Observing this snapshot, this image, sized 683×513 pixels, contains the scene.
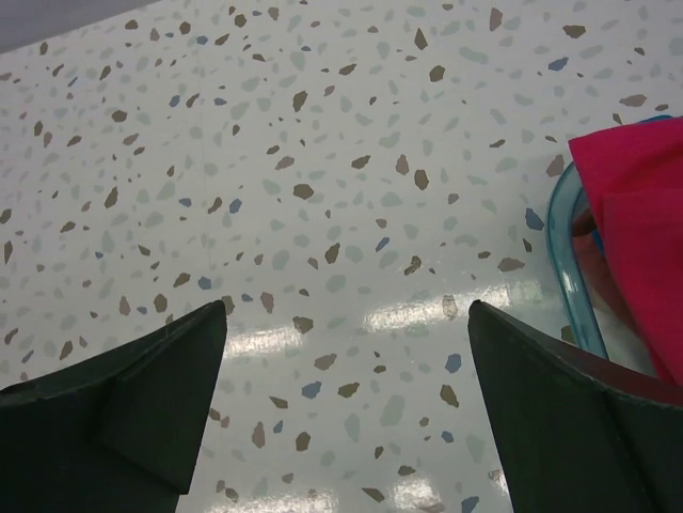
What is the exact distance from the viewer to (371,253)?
377 mm

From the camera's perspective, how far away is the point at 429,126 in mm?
396

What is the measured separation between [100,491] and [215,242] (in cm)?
35.2

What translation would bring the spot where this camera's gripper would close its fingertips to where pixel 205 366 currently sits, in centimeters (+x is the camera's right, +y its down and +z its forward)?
(-4.3, 1.4, -2.1)

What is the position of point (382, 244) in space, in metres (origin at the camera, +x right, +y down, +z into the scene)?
(0.029, -0.017, 0.377)

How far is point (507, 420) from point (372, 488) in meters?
0.254

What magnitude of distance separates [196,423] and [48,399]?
0.062m

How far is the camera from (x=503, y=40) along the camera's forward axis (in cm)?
40.2

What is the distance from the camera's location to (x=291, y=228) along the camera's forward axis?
0.399 meters

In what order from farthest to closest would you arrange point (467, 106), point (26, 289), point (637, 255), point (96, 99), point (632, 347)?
point (96, 99)
point (26, 289)
point (467, 106)
point (632, 347)
point (637, 255)

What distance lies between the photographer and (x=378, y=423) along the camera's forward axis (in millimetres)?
340

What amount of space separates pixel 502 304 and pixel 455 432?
109mm

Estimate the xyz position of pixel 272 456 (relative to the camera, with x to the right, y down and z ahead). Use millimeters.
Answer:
(-65, 162, 350)

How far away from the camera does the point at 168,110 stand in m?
0.465

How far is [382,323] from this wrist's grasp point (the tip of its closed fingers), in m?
0.215

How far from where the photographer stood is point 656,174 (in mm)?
247

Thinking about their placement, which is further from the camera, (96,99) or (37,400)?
(96,99)

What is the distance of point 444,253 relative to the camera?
0.363 m

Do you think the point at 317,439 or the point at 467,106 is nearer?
the point at 317,439

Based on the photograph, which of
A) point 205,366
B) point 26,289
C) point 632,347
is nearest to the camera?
point 205,366

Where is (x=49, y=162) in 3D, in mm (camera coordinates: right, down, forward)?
(-349, -116, 482)

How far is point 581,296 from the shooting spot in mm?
285

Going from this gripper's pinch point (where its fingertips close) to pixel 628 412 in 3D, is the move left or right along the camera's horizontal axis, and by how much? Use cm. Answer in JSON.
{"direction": "right", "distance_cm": 4.5}

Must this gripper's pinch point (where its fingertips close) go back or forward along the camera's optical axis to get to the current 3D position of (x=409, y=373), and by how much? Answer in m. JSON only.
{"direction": "forward", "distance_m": 0.195}

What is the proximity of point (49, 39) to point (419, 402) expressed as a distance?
62.9 centimetres

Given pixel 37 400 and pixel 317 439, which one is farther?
pixel 317 439

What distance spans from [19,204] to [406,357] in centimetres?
46.7
